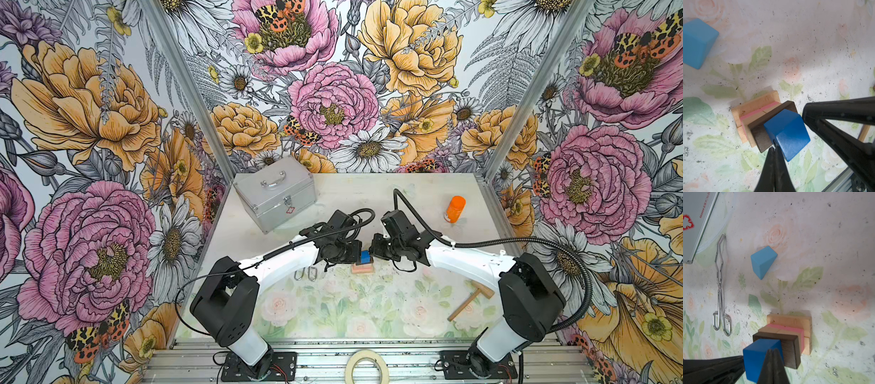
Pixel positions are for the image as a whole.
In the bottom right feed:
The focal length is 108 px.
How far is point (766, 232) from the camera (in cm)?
19.9
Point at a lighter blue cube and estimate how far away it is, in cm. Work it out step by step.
Location: (763, 261)
Edges: (752, 254), (770, 266)
Size in pixels = √((770 − 752)² + (266 − 254)²) = 22 px
Real size ≈ 3.7 cm
Distance from the camera = focal length × real size ÷ size in pixels = 108 × 3.7 ÷ 22 = 18.2 cm
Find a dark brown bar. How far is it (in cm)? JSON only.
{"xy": [790, 348], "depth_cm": 11.5}
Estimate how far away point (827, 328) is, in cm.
15.3
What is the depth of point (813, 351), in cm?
16.5
